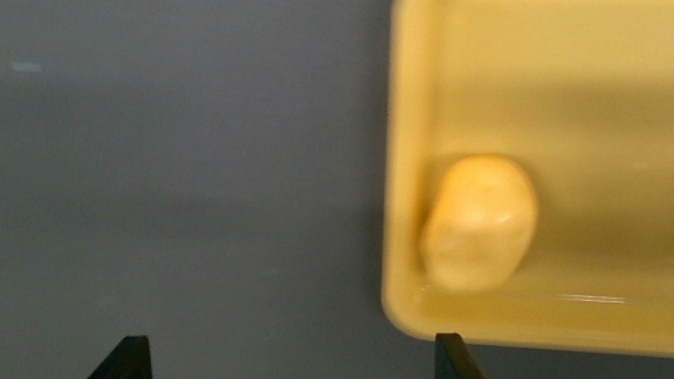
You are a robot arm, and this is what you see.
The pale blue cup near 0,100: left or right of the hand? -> I don't see any pale blue cup in this image.
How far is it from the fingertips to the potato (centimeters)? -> 17.5cm.
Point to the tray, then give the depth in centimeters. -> 572,39, 29.9cm
